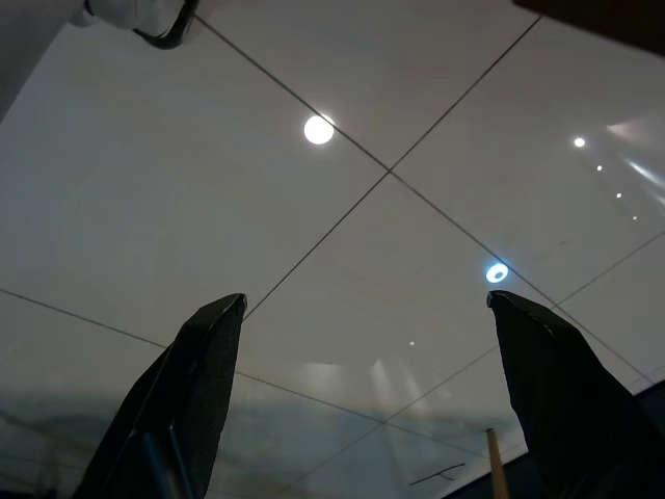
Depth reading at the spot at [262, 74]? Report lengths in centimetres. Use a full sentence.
In this image, the depth of the spot at [262, 74] is roughly 56.6 cm.
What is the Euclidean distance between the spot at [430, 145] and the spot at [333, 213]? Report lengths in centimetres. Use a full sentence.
The segment joining the spot at [430, 145] and the spot at [333, 213] has a length of 19.1 cm.
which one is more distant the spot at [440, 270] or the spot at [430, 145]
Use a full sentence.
Comparing the spot at [430, 145] and the spot at [440, 270], the more distant object is the spot at [440, 270].
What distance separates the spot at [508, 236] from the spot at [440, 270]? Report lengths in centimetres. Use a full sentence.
The direct distance between the spot at [508, 236] and the spot at [440, 270] works out to 13.9 cm.
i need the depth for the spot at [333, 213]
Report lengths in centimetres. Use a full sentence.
Measured from the camera, the spot at [333, 213] is 70.6 cm away.
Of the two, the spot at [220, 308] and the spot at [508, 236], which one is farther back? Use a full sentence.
Seen from the camera, of the spot at [220, 308] and the spot at [508, 236] the further one is the spot at [508, 236].
